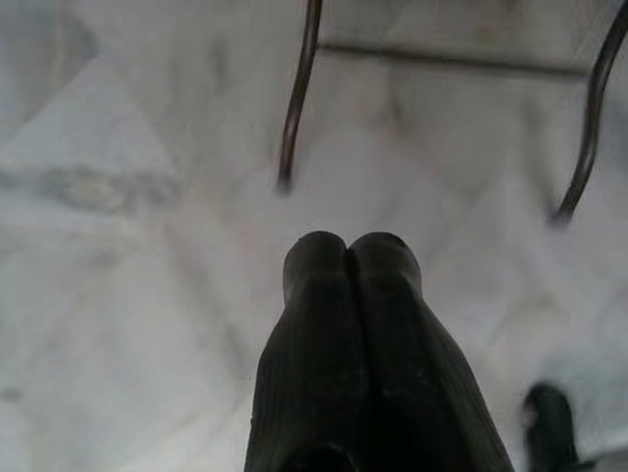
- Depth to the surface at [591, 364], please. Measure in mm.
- Approximately 605 millimetres.
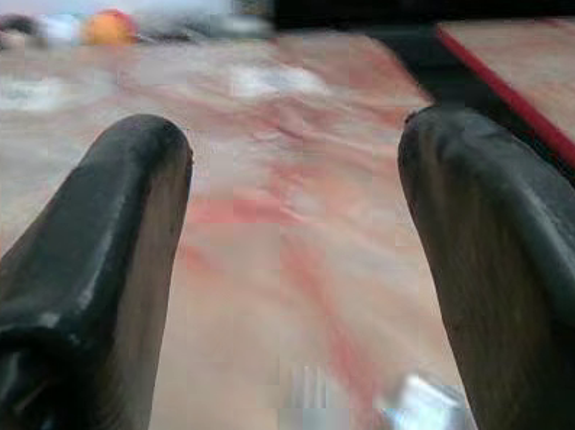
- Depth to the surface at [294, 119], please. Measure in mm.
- Approximately 579 millimetres.
